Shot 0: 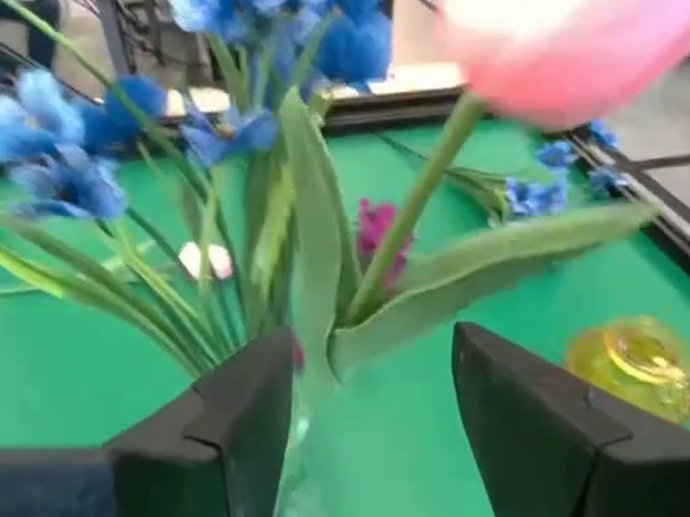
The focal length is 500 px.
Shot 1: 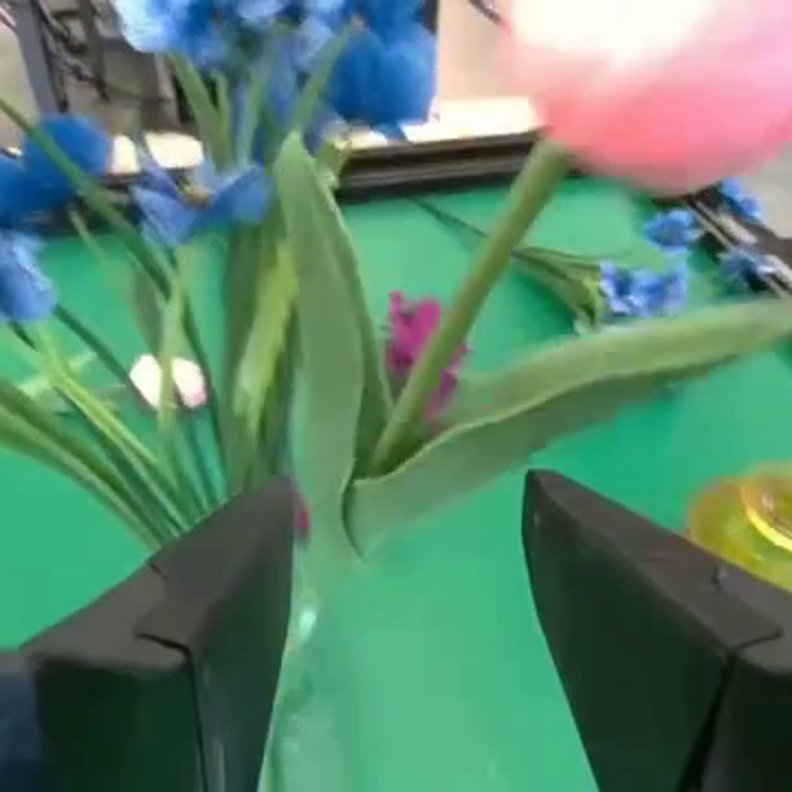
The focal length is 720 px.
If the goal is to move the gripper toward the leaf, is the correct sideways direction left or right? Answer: right
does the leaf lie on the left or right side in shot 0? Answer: right
